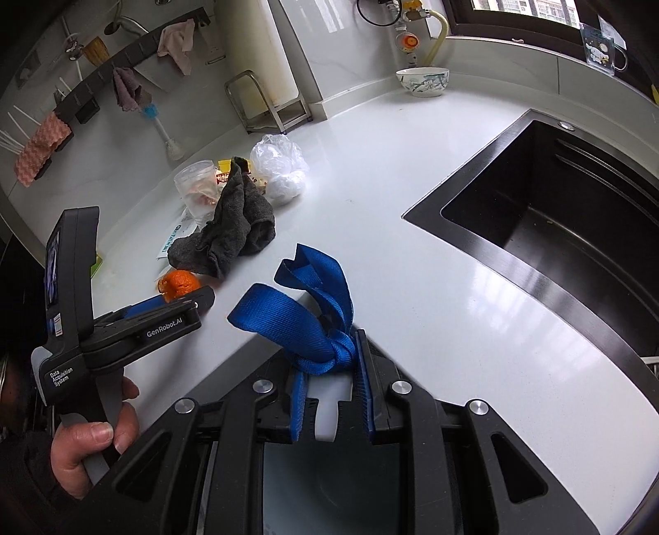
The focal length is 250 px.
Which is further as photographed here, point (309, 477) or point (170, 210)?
point (170, 210)

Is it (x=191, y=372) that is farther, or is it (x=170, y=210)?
(x=170, y=210)

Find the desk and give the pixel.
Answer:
[370,198]

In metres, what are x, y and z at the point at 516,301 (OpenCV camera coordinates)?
(0.120, 0.013, 0.132)

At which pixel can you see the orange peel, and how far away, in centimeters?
[179, 284], 18.7 centimeters

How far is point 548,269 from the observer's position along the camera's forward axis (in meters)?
0.318

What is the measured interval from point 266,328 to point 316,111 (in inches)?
20.39

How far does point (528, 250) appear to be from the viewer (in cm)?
35.2

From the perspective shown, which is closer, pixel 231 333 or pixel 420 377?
pixel 420 377

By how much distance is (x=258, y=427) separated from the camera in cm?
6.4

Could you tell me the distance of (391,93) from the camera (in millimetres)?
468

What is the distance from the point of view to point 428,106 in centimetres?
36.2

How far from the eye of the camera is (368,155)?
293mm

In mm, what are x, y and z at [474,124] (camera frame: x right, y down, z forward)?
(218, -239, 285)

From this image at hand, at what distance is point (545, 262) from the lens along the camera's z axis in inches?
12.85

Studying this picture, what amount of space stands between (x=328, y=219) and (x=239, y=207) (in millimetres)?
83

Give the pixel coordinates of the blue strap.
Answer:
(302, 312)

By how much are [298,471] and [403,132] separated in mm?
402

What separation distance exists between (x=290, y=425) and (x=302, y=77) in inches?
22.11

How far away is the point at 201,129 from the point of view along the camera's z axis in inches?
20.11
